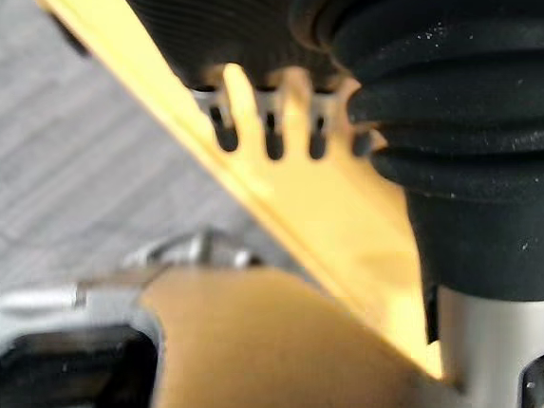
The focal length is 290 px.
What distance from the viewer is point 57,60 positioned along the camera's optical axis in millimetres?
571

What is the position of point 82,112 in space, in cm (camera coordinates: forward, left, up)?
(56.5, 35.7, 17.2)

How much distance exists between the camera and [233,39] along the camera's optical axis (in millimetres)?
90

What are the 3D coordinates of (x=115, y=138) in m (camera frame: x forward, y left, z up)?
(0.569, 0.299, 0.125)

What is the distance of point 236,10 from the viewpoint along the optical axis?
0.256 ft

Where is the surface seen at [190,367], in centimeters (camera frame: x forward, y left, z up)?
(9.3, 2.6, -5.3)

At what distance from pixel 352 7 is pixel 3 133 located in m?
0.684

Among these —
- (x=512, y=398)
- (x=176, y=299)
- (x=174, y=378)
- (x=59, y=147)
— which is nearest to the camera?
(x=512, y=398)

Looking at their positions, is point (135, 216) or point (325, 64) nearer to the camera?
point (325, 64)

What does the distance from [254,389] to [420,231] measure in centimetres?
6.5

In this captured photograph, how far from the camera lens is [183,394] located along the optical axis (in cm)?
8.2

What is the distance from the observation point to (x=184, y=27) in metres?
0.085

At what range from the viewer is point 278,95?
0.133 metres

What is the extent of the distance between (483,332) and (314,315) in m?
0.062

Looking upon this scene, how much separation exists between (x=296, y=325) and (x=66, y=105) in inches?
25.23

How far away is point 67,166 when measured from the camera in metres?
0.543

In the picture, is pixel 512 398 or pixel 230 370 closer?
pixel 512 398

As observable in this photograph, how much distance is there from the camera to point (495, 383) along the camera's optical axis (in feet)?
0.217

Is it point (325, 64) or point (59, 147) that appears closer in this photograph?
point (325, 64)

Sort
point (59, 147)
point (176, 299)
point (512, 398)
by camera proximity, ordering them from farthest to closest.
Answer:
point (59, 147) > point (176, 299) > point (512, 398)

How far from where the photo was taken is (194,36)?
0.289 feet

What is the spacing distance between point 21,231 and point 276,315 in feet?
1.919

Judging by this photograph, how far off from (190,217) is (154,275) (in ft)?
1.296
